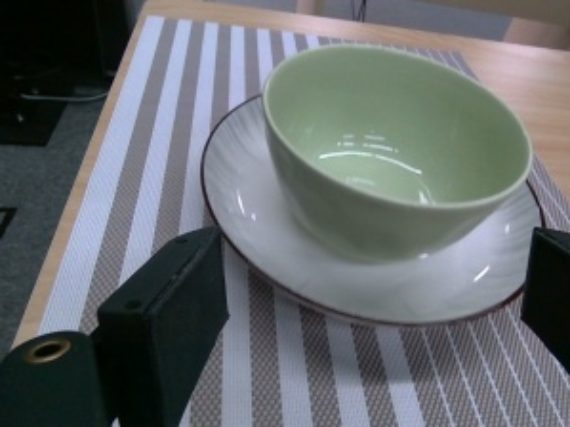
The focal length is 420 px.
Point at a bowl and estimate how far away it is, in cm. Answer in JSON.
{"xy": [399, 145], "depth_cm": 25.2}
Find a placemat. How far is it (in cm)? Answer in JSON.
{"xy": [321, 386], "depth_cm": 16.9}
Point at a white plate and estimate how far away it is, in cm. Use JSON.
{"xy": [445, 286], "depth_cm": 20.8}
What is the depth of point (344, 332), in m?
0.187
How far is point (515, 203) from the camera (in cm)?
23.4
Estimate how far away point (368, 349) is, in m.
0.183
